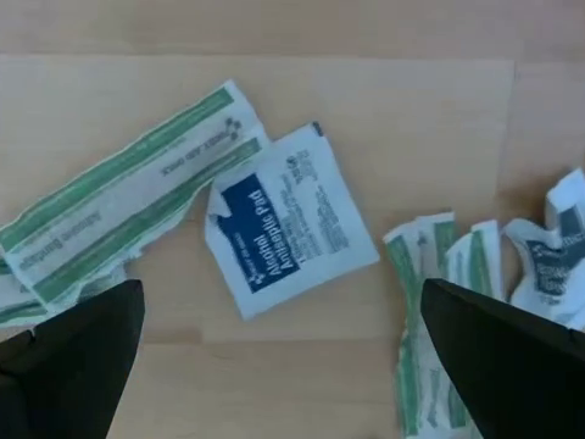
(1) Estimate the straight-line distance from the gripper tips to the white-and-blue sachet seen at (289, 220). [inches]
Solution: 1.1 inches.
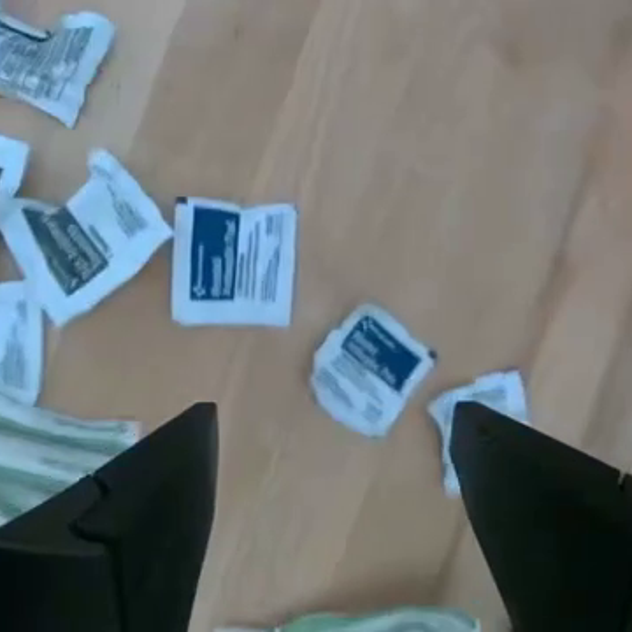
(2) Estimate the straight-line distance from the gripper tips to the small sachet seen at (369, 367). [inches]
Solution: 5.1 inches.
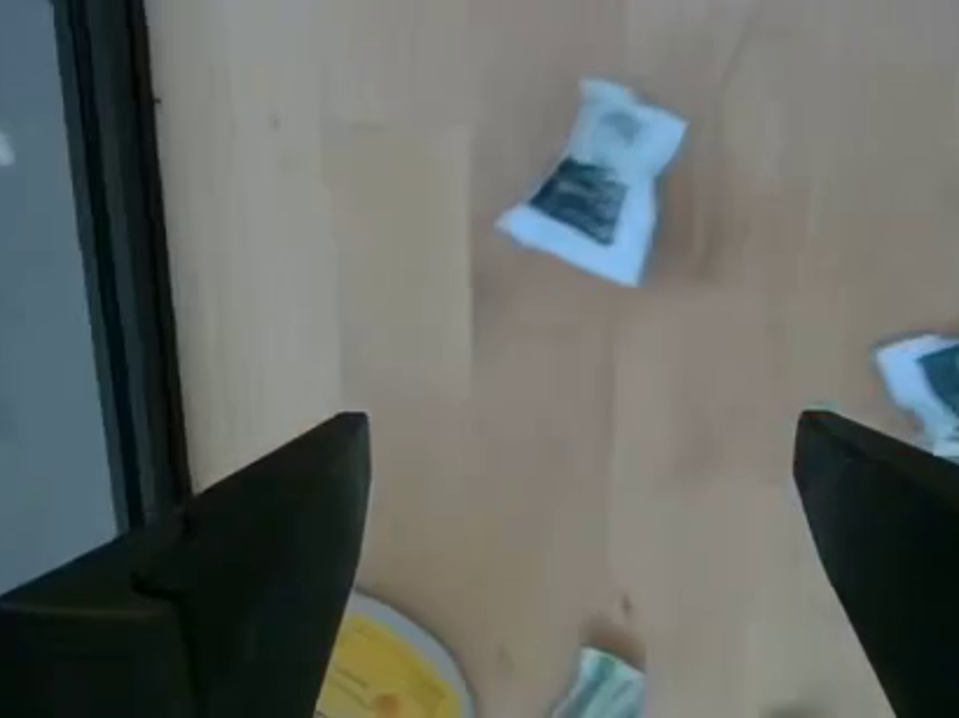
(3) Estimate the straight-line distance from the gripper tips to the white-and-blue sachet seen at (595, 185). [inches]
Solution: 5.0 inches.
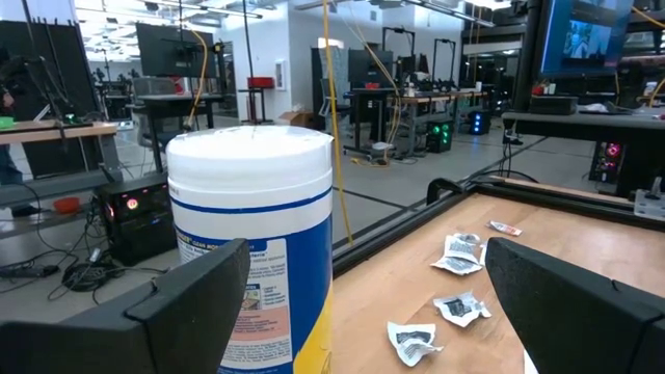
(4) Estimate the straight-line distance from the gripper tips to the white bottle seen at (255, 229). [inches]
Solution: 3.6 inches.
